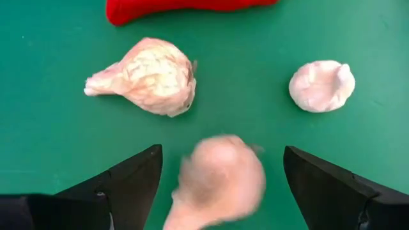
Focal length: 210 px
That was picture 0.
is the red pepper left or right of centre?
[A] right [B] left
[B]
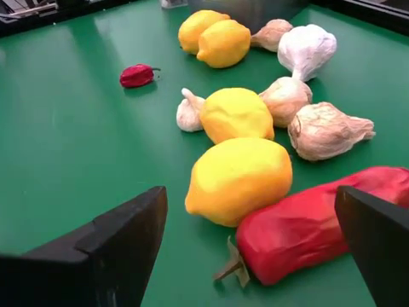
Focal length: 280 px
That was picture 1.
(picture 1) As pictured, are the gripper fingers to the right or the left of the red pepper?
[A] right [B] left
[B]
